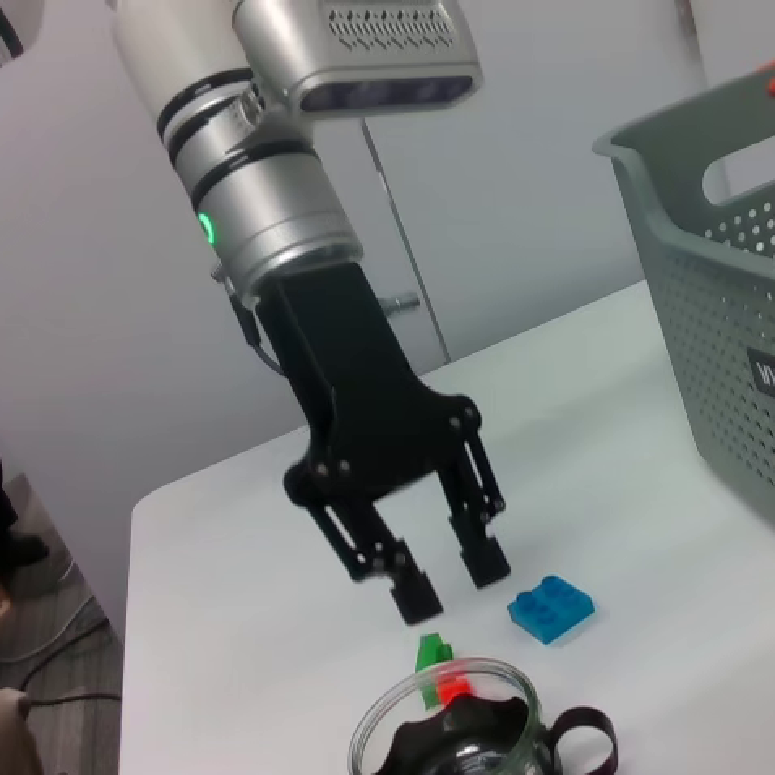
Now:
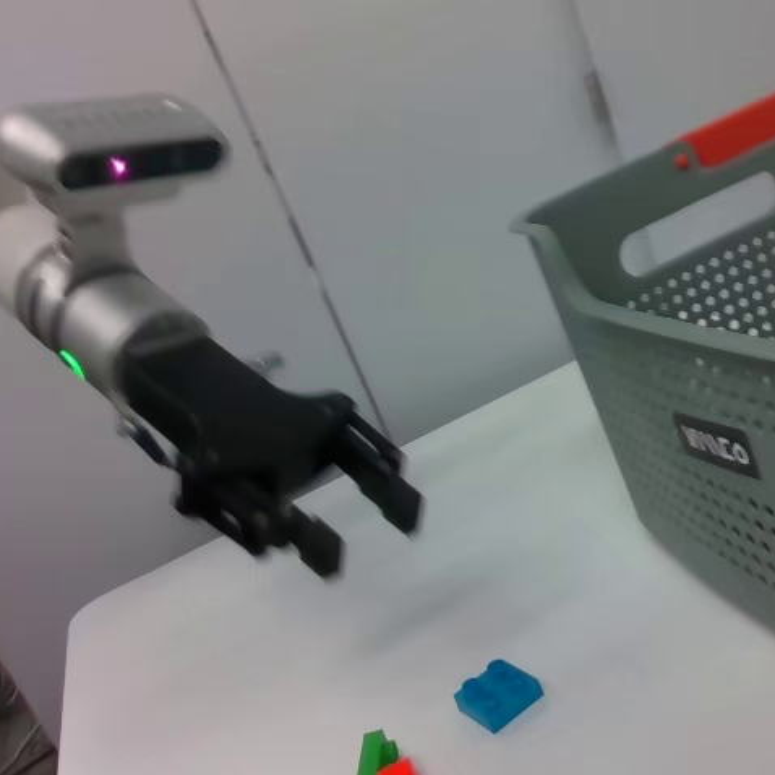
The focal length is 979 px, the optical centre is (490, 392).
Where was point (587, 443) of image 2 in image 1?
[648, 369]
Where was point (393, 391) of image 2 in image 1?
[455, 304]
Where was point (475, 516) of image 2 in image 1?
[533, 433]
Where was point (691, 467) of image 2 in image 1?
[760, 404]
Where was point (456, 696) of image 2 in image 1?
[510, 607]
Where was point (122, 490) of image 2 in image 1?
[189, 383]
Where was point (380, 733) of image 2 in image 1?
[436, 636]
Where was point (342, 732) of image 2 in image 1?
[398, 636]
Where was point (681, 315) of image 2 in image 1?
[758, 247]
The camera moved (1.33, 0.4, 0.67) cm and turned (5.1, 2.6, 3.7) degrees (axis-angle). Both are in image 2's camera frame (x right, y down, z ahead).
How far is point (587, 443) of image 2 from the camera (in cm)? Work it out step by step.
In image 1: (648, 369)
Lens distortion: small
Without the rotation = (648, 369) rotated by (-5.1, -2.6, -3.7) degrees = (604, 447)
Disparity in x = 604 - 587 = 17 px
Pixels from centre = 604 - 490 = 114 px
Depth = (focal length * move right - pixels from centre * move ahead) / disparity = (979 * 1.33 - 114 * 0.67) / 17 = (1302.07 - 76.38) / 17 = 1225.69 / 17 = 72.1 cm
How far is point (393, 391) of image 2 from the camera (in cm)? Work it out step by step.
In image 1: (455, 304)
Lens distortion: small
Without the rotation = (455, 304) rotated by (-5.1, -2.6, -3.7) degrees = (408, 395)
Disparity in x = 408 - 393 = 15 px
Pixels from centre = 408 - 490 = -82 px
Depth = (focal length * move right - pixels from centre * move ahead) / disparity = (979 * 1.33 - (-82) * 0.67) / 15 = (1302.07 - (-54.94)) / 15 = 1357.01 / 15 = 90.5 cm
